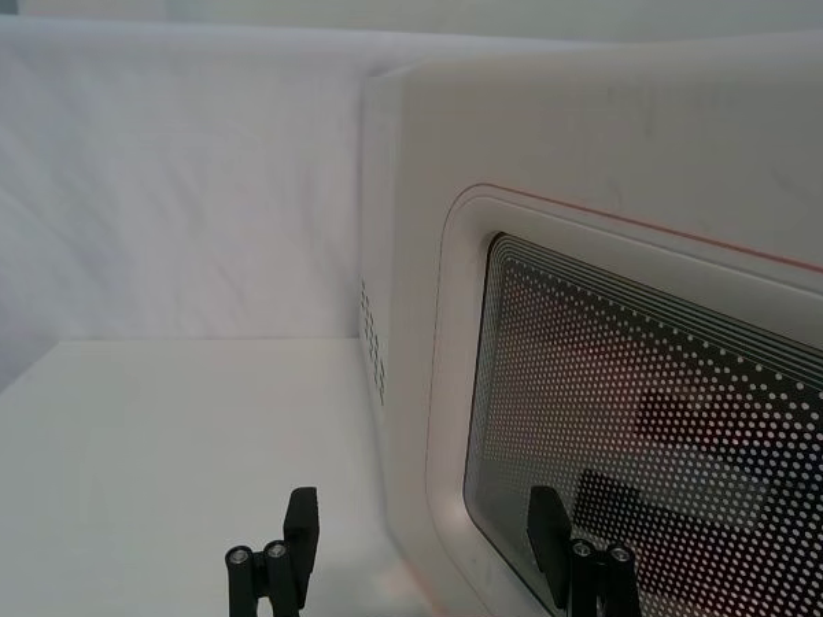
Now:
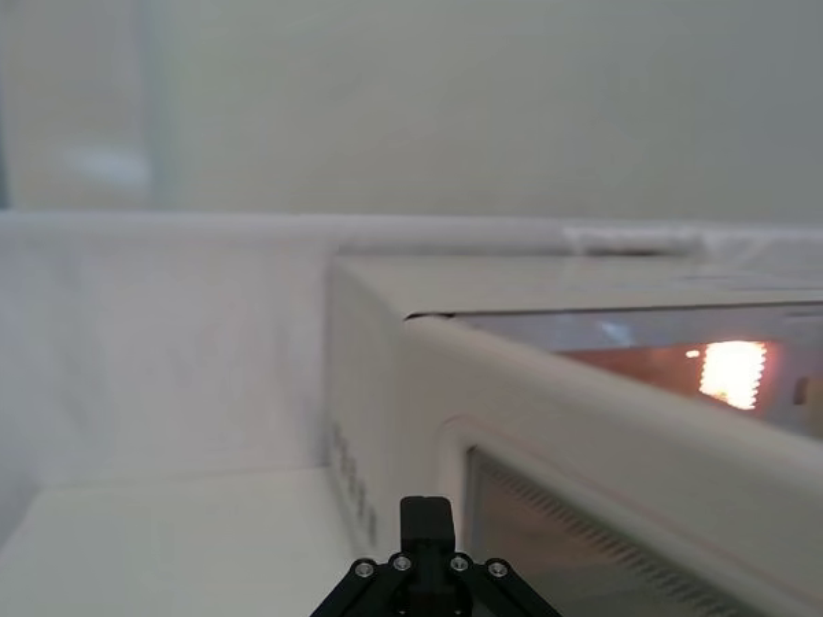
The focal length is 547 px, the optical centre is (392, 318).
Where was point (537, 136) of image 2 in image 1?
out of view
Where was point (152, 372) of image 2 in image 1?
[162, 216]
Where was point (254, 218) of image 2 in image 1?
[270, 28]
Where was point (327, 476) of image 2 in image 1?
[356, 347]
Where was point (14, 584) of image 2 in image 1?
[5, 422]
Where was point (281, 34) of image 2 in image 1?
out of view
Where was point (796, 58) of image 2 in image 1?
out of view
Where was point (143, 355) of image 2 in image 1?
[150, 196]
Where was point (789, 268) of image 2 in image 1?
out of view
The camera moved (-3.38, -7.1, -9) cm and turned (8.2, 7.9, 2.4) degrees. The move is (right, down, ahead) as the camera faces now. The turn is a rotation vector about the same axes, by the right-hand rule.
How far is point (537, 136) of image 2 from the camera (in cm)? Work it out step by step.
Same point in image 1: out of view, so can't triangulate
Depth by eye ~ 72.5 cm
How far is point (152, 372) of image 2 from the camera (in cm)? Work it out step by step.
Same point in image 1: (162, 216)
Lens distortion: small
With the camera's turn undone = (162, 216) rotated by (-8.2, -7.9, -2.4) degrees = (69, 303)
Disparity in x = 69 - 152 = -83 px
Pixels from centre = 69 - 392 = -323 px
Depth = (focal length * move right - pixels from centre * move ahead) / disparity = (547 * (-3.38) - (-323) * (-9)) / (-83) = (-1848.86 - 2907) / (-83) = -4755.86 / (-83) = 57.3 cm
